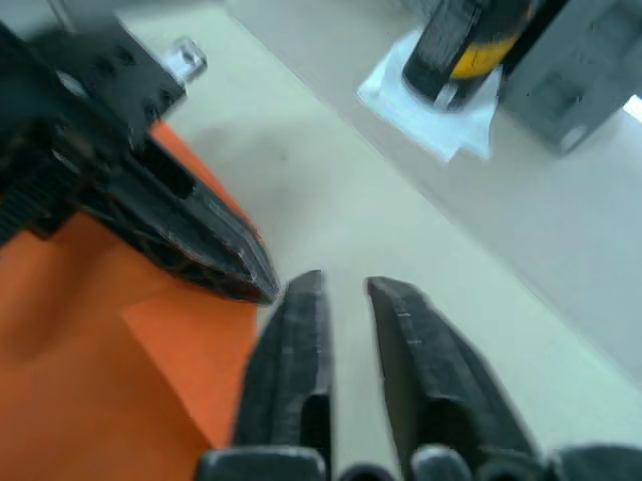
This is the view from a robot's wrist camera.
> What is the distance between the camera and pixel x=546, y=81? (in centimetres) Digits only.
25.3
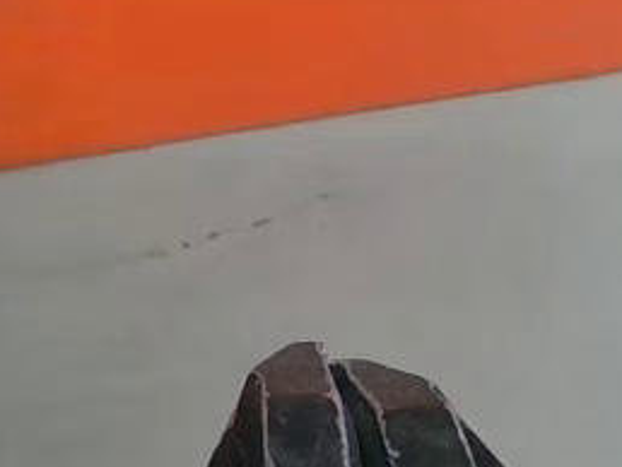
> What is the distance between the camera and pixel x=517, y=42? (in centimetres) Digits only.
16.1
